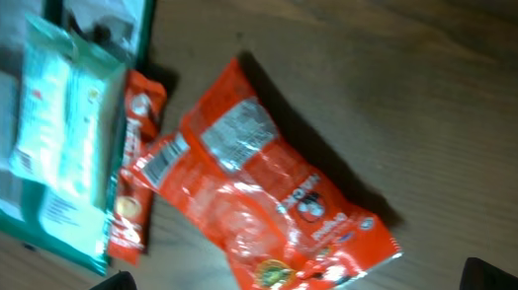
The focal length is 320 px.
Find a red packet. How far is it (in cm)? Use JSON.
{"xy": [303, 242], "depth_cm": 20.0}
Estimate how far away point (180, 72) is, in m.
0.234
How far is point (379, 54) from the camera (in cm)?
20.1
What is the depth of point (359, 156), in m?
0.215
